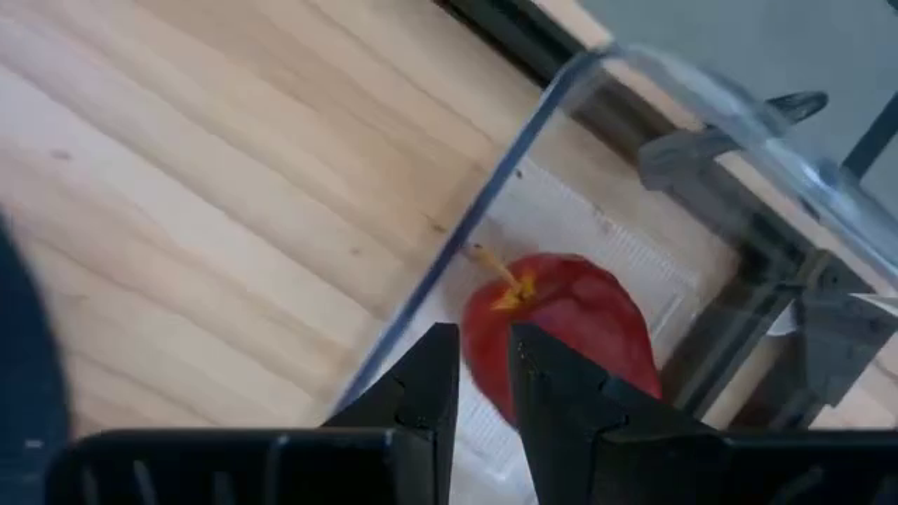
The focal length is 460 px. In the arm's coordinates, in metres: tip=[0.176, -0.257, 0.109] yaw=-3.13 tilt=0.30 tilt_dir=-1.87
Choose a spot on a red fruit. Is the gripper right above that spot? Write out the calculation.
Red fruit: pixel (566, 296)
Going straight down, the gripper lands at: (445, 276)
Offset right in the picture ≈ 0.038 m
Offset up in the picture ≈ 0.000 m
Picture right, in the arm's axes = (cos(yaw), sin(yaw)) = (cos(-3.13), sin(-3.13)) = (-1.000, -0.012)
Picture up, in the arm's axes = (-sin(yaw), cos(yaw)) = (0.012, -1.000)
Move = offset right × picture right + offset up × picture up = 0.038 × (-1.000, -0.012) + 0.000 × (0.012, -1.000) = (-0.038, 0.000) m
New position = tip + move = (0.176, -0.257) + (-0.038, 0.000) = (0.138, -0.257) m
Distance to move = √((-0.038)² + 0.000²) = 0.038 m
Lined up (within 0.02 m)? 0.038 ≥ 0.02, so no
